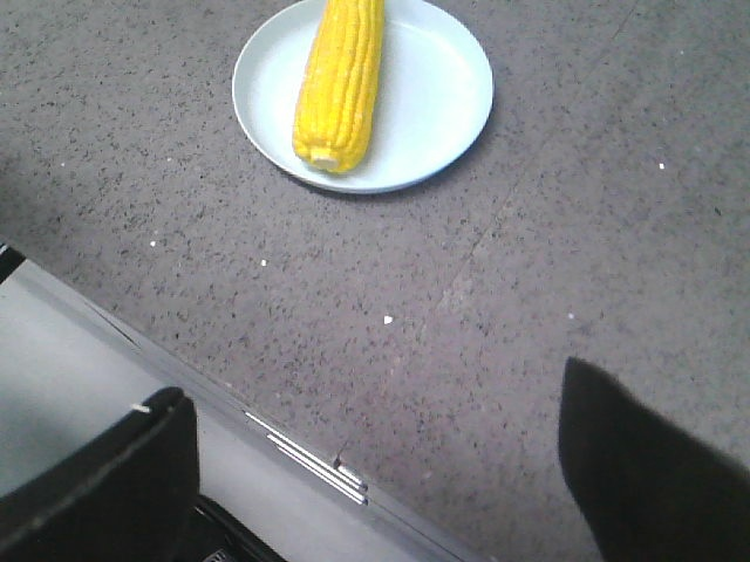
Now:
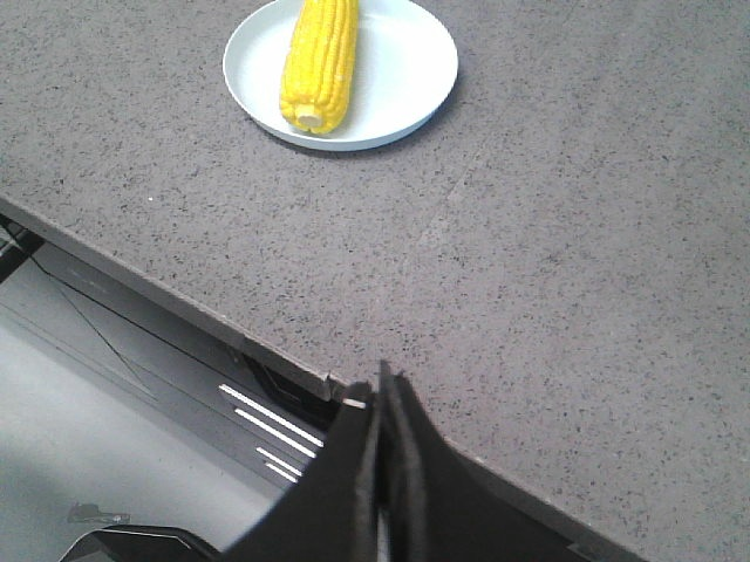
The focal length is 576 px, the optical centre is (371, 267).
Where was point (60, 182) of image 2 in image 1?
[56, 220]
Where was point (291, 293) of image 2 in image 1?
[300, 360]
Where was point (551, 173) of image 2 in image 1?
[589, 227]
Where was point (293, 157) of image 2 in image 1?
[307, 197]
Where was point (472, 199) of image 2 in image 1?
[500, 255]
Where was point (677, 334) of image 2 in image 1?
[715, 426]
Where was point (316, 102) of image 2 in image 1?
[333, 145]
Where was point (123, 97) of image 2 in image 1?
[125, 118]
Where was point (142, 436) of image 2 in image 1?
hidden
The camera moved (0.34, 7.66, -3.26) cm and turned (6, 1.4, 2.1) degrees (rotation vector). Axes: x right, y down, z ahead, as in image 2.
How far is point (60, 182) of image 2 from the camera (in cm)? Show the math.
In image 1: (56, 220)
Lens distortion: small
With the camera's turn undone = (56, 220) rotated by (-6, -1.4, -2.1) degrees = (38, 292)
Parallax in y = 292 − 182 = 110 px
Pixels from centre = 292 − 267 = 25 px
Depth = (focal length × move down − pixels from centre × move ahead) ÷ parallax = (576 × 7.66 − 25 × (-3.26)) ÷ 110 = (4412.16 − (-81.5)) ÷ 110 = 4493.66 ÷ 110 = 40.9 cm
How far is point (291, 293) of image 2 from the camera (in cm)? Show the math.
In image 1: (300, 360)
Lens distortion: small
With the camera's turn undone = (300, 360) rotated by (-6, -1.4, -2.1) degrees = (289, 426)
Parallax in y = 426 − 293 = 133 px
Pixels from centre = 426 − 267 = 159 px
Depth = (focal length × move down − pixels from centre × move ahead) ÷ parallax = (576 × 7.66 − 159 × (-3.26)) ÷ 133 = (4412.16 − (-518.34)) ÷ 133 = 4930.5 ÷ 133 = 37.1 cm
